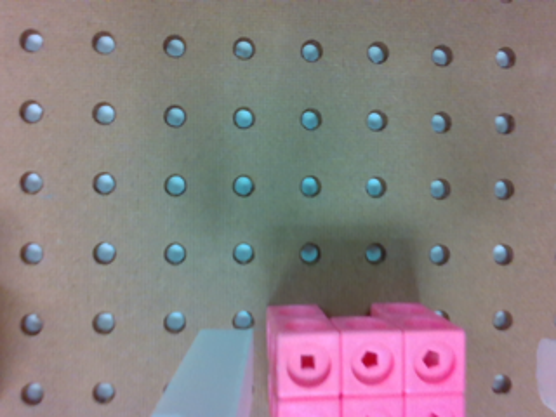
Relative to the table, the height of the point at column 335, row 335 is 4.1 centimeters.
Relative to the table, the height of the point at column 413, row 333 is 4.0 centimeters.
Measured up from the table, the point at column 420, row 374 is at 3.9 centimeters.
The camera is 20.1 centimeters above the table.
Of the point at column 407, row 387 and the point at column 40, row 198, the point at column 407, row 387 is higher.
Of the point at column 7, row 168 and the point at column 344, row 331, the point at column 344, row 331 is higher.
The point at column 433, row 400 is 4.0 centimeters above the table.
